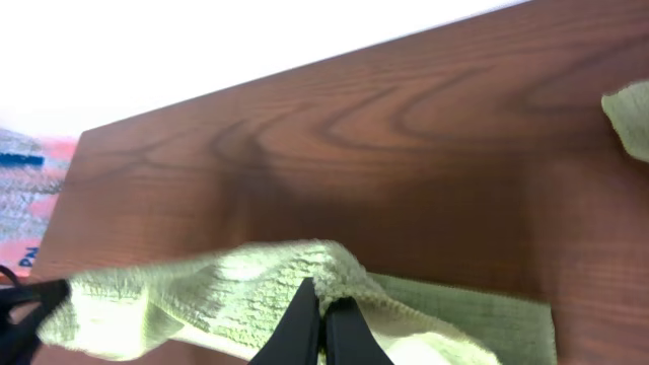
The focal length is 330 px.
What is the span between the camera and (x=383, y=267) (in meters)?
0.302

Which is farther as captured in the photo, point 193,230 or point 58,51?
point 58,51

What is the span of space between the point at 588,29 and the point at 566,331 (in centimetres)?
24.1

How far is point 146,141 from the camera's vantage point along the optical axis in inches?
24.45

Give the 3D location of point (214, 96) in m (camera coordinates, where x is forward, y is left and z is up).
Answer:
(0.546, 0.178, 0.140)

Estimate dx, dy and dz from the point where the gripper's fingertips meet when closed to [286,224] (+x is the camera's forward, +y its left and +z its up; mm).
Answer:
(283, 40, -15)

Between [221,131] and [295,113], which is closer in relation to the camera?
[295,113]

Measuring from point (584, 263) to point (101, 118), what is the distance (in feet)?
2.912

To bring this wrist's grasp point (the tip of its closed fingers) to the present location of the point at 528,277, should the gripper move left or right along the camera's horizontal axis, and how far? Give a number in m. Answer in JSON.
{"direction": "right", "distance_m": 0.153}

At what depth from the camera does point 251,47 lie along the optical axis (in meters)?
0.459

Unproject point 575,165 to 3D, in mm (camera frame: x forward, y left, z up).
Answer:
(248, -193, 12)

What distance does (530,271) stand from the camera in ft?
0.791

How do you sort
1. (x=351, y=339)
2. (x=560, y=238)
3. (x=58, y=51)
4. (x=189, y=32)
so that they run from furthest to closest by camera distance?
(x=58, y=51) > (x=189, y=32) > (x=560, y=238) > (x=351, y=339)

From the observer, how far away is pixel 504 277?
249mm

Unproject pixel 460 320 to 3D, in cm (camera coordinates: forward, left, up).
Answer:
(25.5, -10.9, -10.9)

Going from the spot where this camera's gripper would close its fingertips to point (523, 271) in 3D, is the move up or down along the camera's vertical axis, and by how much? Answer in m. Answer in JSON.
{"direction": "down", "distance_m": 0.032}

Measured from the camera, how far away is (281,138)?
0.428 metres

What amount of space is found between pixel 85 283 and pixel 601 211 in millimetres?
358

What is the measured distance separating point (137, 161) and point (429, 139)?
1.772ft

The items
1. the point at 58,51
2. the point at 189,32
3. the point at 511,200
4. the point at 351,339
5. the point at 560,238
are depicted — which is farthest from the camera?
the point at 58,51

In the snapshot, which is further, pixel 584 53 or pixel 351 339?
pixel 584 53

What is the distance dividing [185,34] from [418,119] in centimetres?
35.4

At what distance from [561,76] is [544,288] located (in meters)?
0.174

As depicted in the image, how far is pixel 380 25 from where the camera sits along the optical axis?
37.8 cm

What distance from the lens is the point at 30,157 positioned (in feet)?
2.982

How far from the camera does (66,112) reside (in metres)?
0.753

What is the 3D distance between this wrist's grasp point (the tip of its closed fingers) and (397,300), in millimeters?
213
